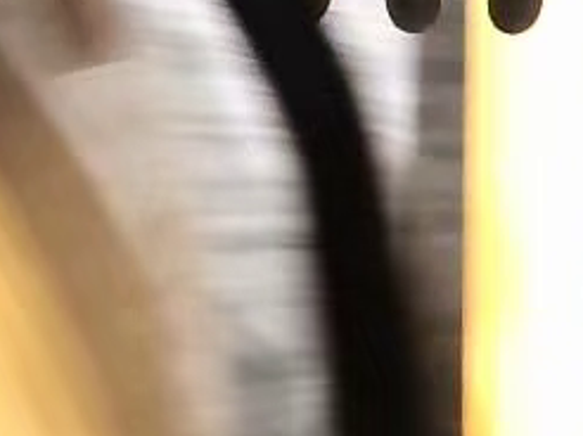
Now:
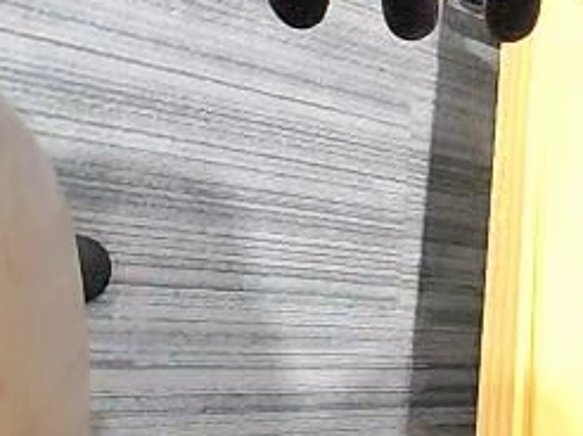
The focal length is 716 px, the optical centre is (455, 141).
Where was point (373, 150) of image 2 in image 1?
out of view
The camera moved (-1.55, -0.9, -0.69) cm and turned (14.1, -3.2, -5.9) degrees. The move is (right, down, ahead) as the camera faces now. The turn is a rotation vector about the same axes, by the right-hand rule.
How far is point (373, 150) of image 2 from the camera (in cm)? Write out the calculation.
Match in image 1: out of view, so can't triangulate
Depth ≈ 72.9 cm
